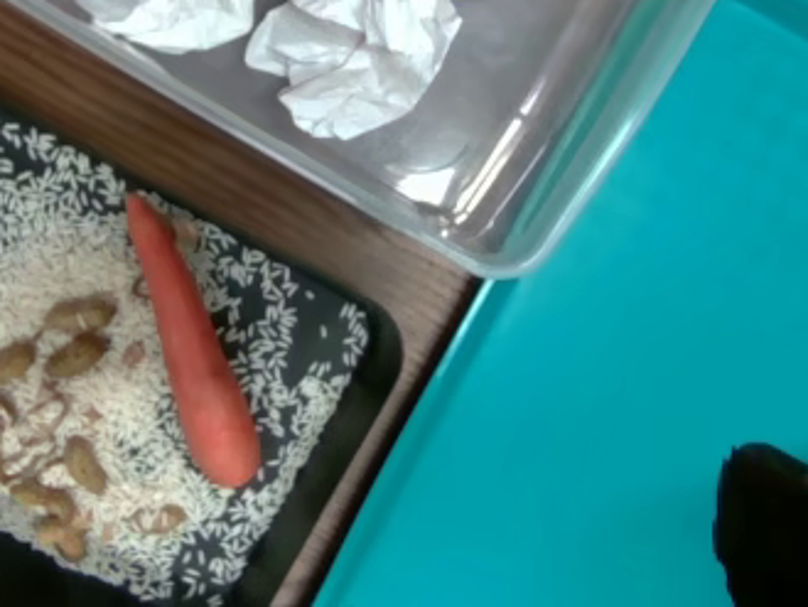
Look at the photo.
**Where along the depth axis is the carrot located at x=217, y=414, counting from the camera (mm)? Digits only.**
328

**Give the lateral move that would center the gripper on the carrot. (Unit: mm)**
51 left

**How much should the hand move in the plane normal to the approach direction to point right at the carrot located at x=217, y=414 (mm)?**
51 left / 154 down

